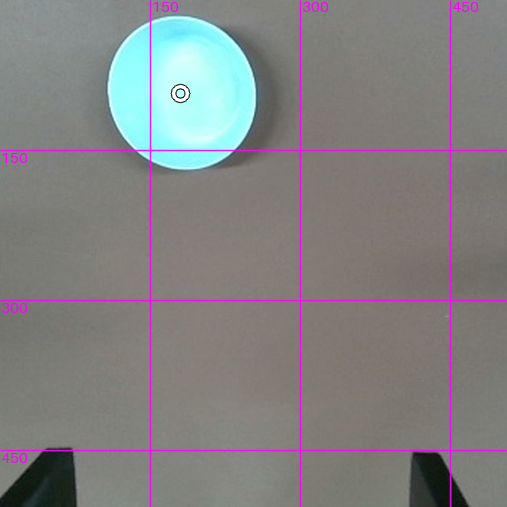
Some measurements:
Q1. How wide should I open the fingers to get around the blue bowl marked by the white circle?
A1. Probably around 12.2 cm.

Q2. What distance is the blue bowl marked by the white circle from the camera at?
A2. It's 50.2 cm away.

